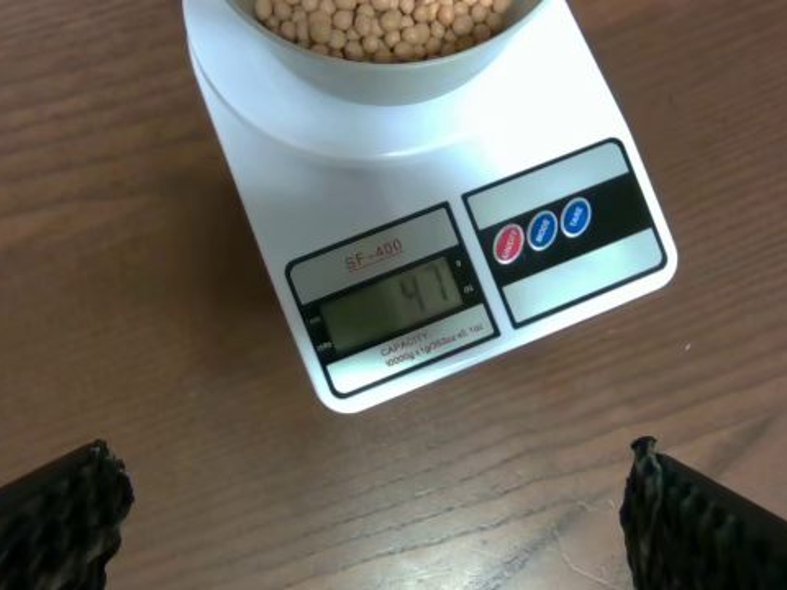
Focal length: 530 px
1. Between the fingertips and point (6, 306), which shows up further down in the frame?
In the frame, the fingertips appear further down.
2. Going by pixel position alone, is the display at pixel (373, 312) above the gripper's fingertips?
Yes.
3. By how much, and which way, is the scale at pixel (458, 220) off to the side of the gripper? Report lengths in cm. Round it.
It's 3 cm to the right.
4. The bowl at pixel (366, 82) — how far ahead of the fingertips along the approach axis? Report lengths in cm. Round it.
Roughly 11 cm.
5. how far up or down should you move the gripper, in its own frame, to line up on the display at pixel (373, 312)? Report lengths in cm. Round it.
Shift 2 cm down.
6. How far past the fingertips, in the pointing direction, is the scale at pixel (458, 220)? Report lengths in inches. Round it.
Estimated 5 in.
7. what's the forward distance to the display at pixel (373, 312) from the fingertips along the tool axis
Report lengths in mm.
Something like 109 mm.
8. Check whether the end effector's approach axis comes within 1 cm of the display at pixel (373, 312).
No.
